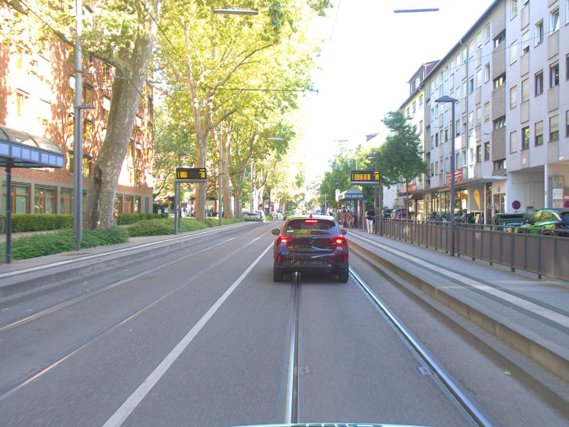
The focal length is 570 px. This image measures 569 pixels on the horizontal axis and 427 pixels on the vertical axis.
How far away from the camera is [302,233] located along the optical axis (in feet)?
40.1

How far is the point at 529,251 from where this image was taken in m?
11.6

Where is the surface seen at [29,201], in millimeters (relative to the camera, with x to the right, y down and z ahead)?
(-18001, -812, 41257)

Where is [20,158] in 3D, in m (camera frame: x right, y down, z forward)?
(-5.43, -1.07, 12.04)

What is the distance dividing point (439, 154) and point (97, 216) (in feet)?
136

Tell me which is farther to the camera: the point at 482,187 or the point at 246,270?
the point at 482,187

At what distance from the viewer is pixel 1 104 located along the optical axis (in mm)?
37072

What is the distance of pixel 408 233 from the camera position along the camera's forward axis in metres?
24.8

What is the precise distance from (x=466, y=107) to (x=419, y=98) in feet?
66.4

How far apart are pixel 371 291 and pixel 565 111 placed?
2286 cm

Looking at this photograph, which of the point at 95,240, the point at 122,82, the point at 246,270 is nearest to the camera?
the point at 246,270

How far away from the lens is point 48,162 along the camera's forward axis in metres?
13.4

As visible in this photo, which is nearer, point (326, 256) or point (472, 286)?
point (472, 286)

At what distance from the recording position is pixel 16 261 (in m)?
14.8

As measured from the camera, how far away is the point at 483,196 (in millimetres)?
46176

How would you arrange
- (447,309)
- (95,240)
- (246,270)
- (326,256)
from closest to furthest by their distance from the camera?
(447,309)
(326,256)
(246,270)
(95,240)

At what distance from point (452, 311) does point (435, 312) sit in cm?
53

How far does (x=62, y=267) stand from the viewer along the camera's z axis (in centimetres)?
1246

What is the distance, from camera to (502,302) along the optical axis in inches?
299

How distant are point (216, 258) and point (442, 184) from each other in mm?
40611

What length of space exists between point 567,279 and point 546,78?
24.8m

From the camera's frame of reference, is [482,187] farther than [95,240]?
Yes

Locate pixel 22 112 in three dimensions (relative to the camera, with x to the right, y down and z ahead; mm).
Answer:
(-17990, -6584, 40097)
